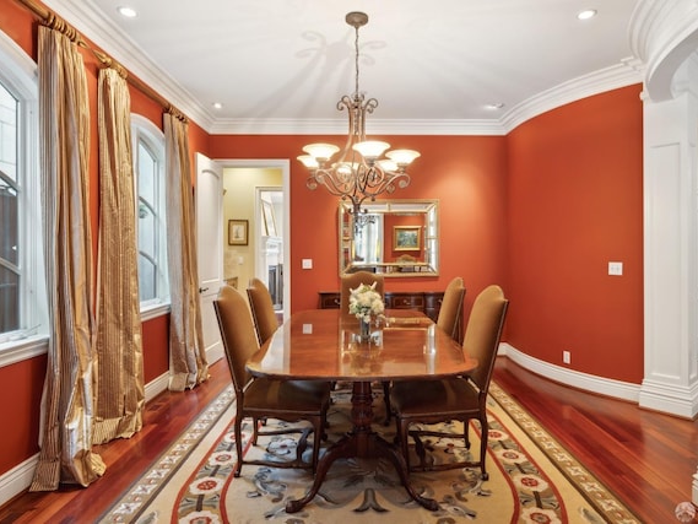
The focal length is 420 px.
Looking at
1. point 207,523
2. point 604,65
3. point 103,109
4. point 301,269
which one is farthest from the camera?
point 301,269

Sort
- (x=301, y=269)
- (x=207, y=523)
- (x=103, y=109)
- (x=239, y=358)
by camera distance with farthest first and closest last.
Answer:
(x=301, y=269)
(x=103, y=109)
(x=239, y=358)
(x=207, y=523)

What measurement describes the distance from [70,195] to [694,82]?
432 cm

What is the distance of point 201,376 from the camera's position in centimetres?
409

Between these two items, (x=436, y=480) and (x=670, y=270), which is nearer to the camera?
(x=436, y=480)

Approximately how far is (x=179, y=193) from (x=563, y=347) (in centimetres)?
388

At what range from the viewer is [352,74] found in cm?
361

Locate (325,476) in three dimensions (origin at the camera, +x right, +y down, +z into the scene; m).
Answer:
(-0.12, 1.15, 2.27)

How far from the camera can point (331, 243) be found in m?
5.02

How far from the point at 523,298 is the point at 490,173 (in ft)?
4.98

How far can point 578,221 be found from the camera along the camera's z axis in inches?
152

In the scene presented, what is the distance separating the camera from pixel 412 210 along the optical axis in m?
5.02

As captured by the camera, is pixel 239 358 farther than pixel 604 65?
No

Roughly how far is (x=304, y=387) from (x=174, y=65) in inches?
111

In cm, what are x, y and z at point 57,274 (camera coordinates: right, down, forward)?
(-154, 6, 231)

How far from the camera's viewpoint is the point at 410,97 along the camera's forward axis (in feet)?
13.7

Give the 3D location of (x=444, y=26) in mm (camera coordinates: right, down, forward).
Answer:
(649, -1592, 2843)

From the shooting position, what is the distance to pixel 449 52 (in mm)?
3217

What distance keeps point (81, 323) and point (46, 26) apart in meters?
1.62

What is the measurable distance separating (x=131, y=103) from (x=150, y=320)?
1.74 m

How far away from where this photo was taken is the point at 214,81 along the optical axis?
152 inches

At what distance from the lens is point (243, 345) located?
2418 mm

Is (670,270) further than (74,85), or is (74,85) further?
(670,270)
